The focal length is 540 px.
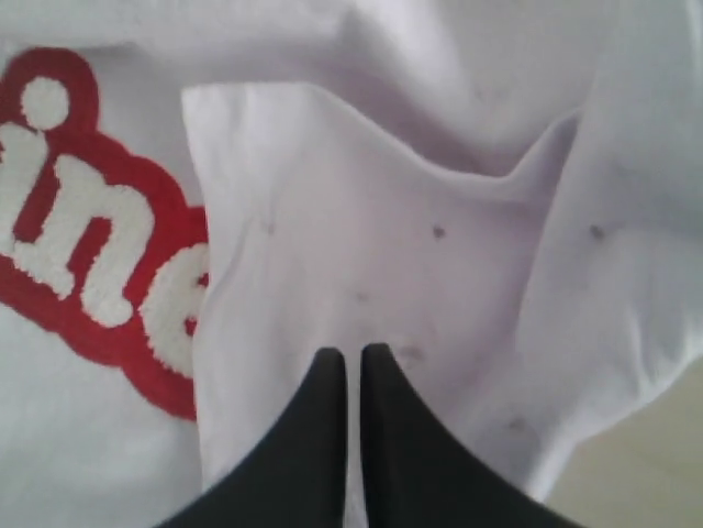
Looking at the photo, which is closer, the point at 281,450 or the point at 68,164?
the point at 281,450

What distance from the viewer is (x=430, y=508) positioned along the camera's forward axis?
6.2 cm

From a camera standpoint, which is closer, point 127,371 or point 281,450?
point 281,450

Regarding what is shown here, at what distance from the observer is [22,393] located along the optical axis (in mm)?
194

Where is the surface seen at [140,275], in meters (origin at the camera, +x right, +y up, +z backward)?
(-0.072, -0.012, -0.186)

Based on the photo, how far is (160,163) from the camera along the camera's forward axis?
18.7cm

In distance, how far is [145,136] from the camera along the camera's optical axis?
189 millimetres

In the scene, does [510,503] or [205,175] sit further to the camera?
[205,175]

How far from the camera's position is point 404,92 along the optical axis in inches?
6.62

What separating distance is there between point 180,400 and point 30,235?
3.18 inches

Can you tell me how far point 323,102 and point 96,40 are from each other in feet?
0.282

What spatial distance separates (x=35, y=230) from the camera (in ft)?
0.639

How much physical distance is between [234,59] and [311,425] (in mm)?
135

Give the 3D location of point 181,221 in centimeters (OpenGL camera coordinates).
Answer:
(-5.7, 0.7, -18.4)

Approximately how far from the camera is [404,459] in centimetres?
7.4

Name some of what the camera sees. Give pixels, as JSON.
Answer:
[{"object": "folded sleeve", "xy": [353, 353]}]

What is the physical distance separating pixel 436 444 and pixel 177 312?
0.127 meters

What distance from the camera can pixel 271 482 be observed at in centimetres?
7.0
